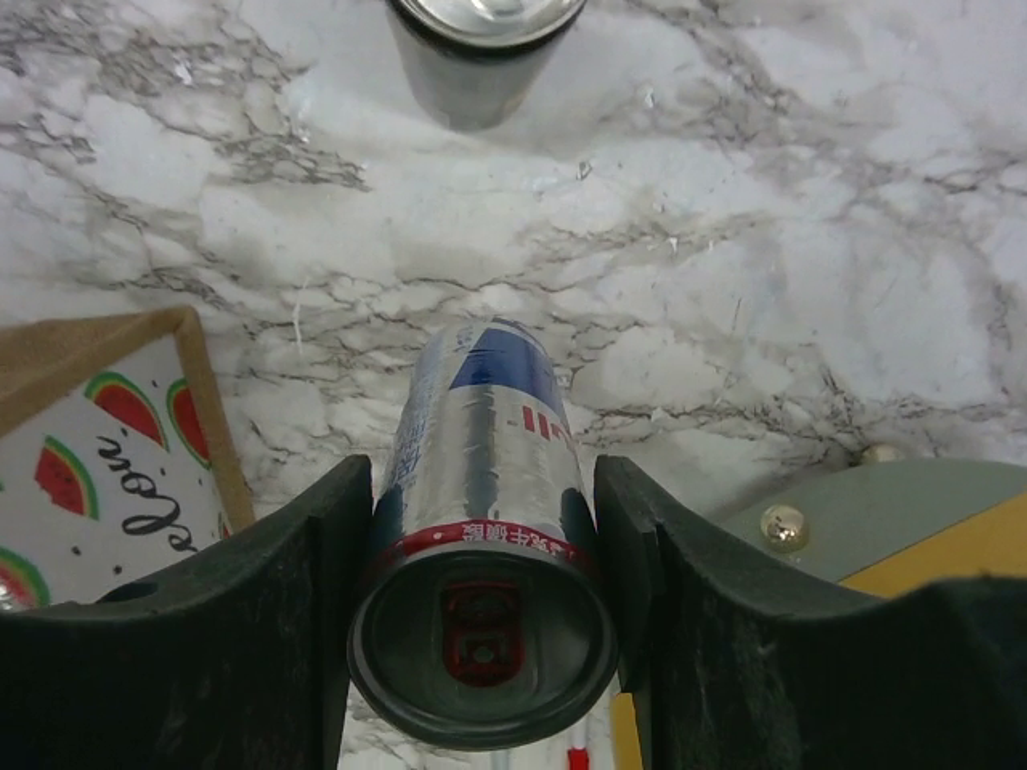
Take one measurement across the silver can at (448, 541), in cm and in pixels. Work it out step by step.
Actual size ≈ 4.3 cm
Edges: (370, 557), (589, 515)
Size in pixels = √((589 - 370)² + (557 - 515)²) = 223 px
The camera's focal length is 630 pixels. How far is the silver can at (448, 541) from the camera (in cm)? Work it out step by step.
Depth = focal length × actual size / size in pixels = 630 × 4.3 / 223 = 12.1 cm
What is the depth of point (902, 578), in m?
0.255
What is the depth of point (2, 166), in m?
0.280
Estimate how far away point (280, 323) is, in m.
0.312
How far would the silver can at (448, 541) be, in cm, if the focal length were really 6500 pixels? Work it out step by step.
Depth = focal length × actual size / size in pixels = 6500 × 4.3 / 223 = 125.3 cm
